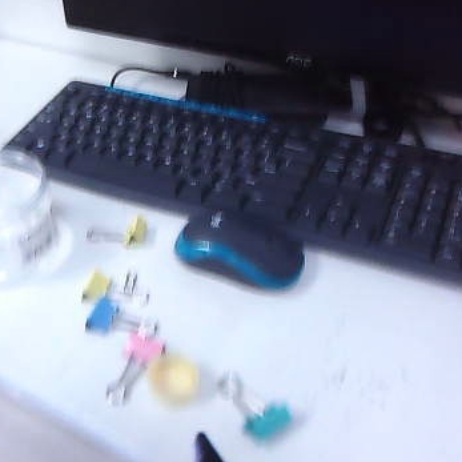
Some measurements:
[request] Filling the blank in 'the mouse is to the ___ of the pink clip', which word makes it true, right or left?
[reply] Right
[request] Is it wrong to say that the mouse sits left of the pink clip from the camera's point of view?
[reply] Yes
[request] If the screen darkens row by row starting at the bottom, which of the mouse or the pink clip goes dark first?
[reply] The pink clip
